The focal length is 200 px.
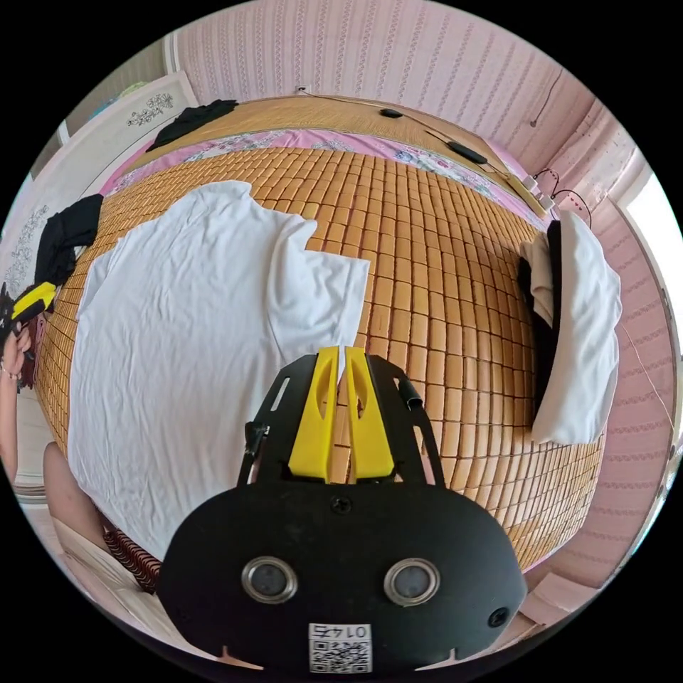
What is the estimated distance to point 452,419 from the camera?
0.195m

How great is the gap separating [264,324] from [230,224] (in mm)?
184

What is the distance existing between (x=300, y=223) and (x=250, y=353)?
0.622 feet

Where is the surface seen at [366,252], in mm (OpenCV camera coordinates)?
(32, -124, 244)

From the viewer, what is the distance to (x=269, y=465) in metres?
0.057

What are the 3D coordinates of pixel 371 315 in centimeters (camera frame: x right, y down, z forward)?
(3.3, -3.6, 22.2)

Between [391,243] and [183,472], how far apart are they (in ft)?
1.287

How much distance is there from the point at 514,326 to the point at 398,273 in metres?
0.200

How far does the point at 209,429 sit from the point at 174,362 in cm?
9.2

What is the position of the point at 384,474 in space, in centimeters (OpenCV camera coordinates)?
(1.4, 4.1, 5.6)

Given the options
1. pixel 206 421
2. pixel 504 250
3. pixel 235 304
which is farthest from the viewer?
pixel 504 250

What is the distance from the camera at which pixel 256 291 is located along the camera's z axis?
21.7cm

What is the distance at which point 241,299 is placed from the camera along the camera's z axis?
0.699 feet

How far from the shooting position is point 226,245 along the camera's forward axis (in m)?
0.231

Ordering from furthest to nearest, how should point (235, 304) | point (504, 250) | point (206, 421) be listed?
1. point (504, 250)
2. point (235, 304)
3. point (206, 421)

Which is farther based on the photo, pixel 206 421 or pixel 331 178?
pixel 331 178

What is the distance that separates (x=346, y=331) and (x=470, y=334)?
0.161m

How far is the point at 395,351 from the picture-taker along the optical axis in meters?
0.211

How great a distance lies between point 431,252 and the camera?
10.04 inches

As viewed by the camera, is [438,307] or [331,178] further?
[331,178]

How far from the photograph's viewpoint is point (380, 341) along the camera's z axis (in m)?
0.213

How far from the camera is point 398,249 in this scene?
0.251 metres

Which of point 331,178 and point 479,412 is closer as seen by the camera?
point 479,412
